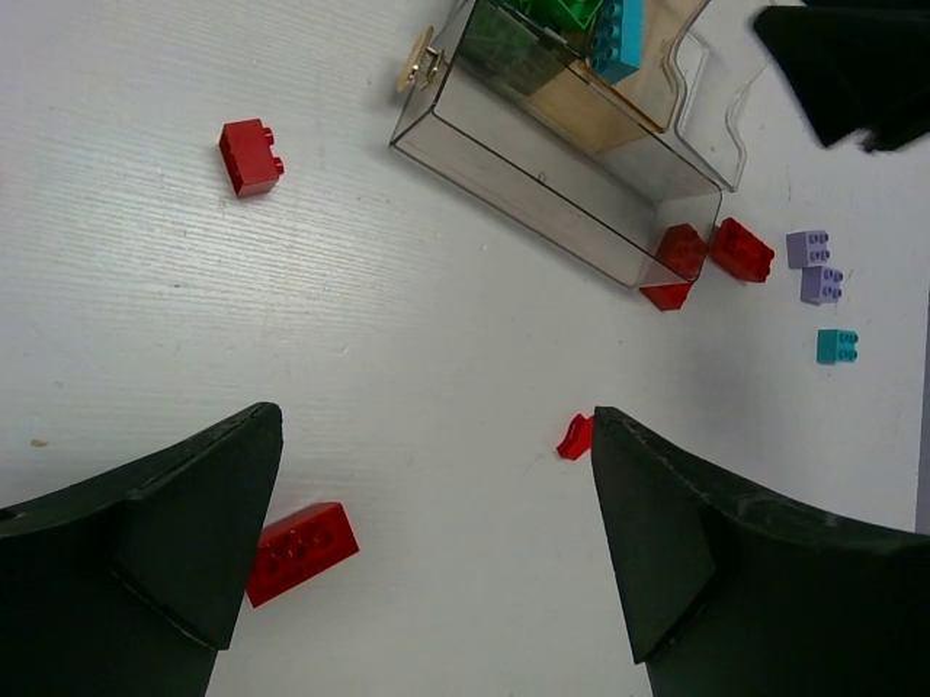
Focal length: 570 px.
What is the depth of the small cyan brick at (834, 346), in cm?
54.1
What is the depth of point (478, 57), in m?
0.368
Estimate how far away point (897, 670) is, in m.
0.050
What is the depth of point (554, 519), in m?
0.422
